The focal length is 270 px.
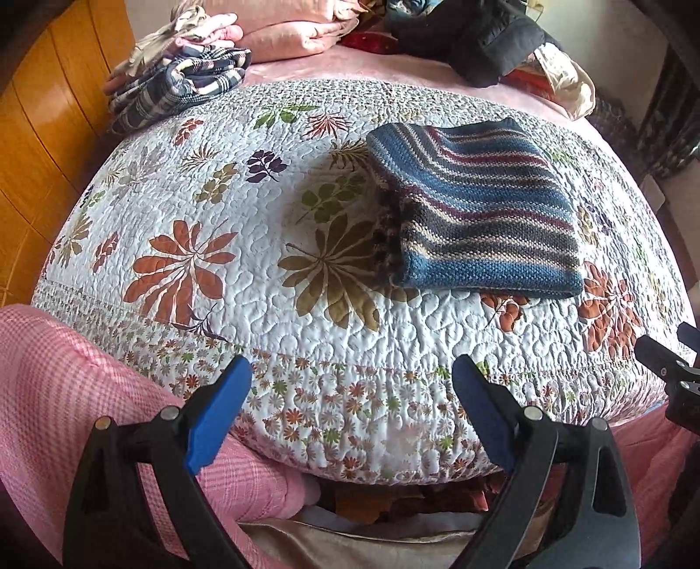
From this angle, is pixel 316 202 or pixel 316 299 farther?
pixel 316 202

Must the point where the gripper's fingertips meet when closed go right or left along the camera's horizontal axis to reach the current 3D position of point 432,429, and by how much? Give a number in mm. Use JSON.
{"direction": "right", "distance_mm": 68}

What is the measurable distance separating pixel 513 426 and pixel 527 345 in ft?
0.72

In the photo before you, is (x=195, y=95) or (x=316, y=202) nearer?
(x=316, y=202)

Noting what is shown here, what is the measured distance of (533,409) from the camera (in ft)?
0.22

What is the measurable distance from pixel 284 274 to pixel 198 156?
0.32 m

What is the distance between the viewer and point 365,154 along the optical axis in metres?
0.36

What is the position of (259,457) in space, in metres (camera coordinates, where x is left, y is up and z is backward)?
(0.085, -0.155, -0.201)

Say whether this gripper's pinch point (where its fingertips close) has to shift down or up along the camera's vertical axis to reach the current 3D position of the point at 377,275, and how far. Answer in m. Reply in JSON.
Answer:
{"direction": "up", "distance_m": 0.047}

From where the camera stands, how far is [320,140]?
15.02 inches

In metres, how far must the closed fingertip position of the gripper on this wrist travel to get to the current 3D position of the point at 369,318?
0.12

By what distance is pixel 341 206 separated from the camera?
0.32 metres

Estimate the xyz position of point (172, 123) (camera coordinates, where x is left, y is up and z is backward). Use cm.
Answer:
(44.8, 41.0, -46.1)

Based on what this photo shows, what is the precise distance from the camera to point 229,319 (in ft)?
0.83

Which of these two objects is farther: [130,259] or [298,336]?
[130,259]

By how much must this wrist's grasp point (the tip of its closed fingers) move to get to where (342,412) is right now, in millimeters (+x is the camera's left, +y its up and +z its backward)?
(7, -68, -74)

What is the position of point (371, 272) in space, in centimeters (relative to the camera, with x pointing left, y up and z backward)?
(-2.0, 1.6, -27.6)

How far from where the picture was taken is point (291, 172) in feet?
1.13

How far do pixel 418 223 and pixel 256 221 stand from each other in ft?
0.64

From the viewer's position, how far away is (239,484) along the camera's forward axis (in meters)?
0.15

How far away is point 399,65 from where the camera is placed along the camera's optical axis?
594 mm

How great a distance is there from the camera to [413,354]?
236mm

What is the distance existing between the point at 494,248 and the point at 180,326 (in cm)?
33.1

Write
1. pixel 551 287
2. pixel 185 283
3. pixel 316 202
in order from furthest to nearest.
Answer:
pixel 316 202
pixel 185 283
pixel 551 287

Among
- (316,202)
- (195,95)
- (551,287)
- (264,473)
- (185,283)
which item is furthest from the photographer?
(195,95)

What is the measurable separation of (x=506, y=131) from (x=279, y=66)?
0.72 meters

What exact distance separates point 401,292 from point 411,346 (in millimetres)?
57
